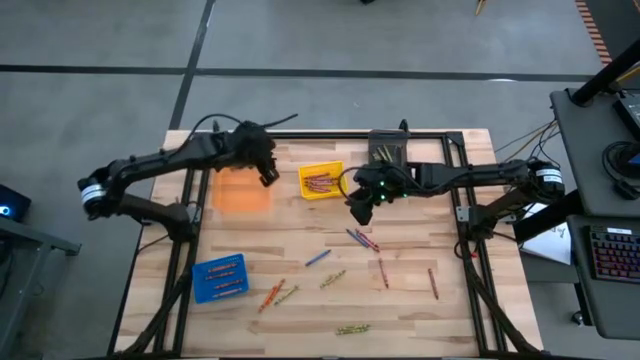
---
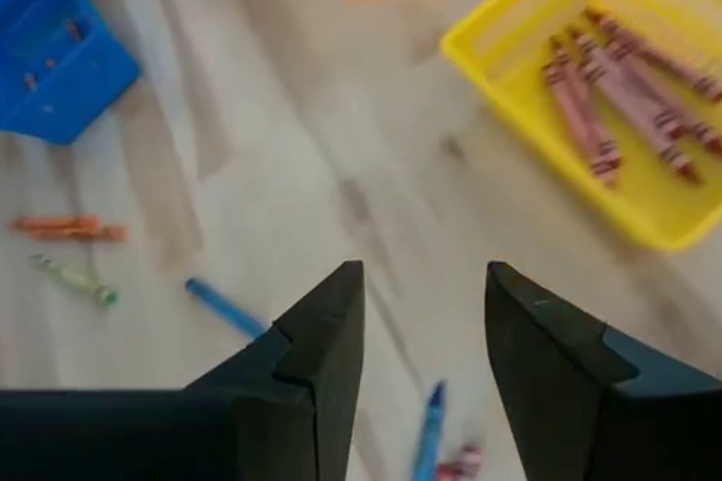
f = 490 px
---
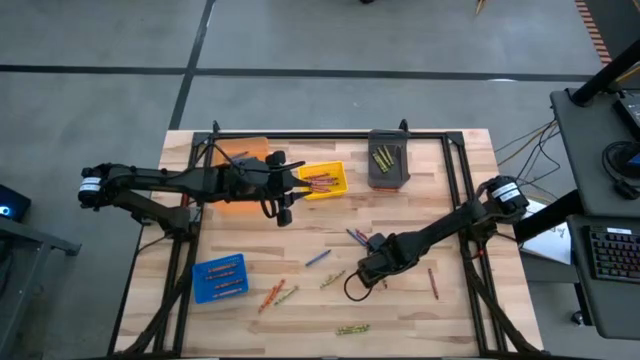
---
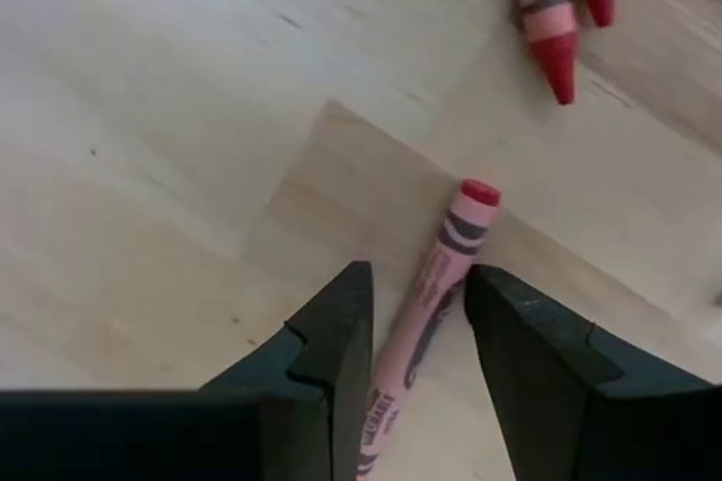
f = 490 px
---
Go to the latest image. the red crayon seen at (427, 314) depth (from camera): 108 mm.
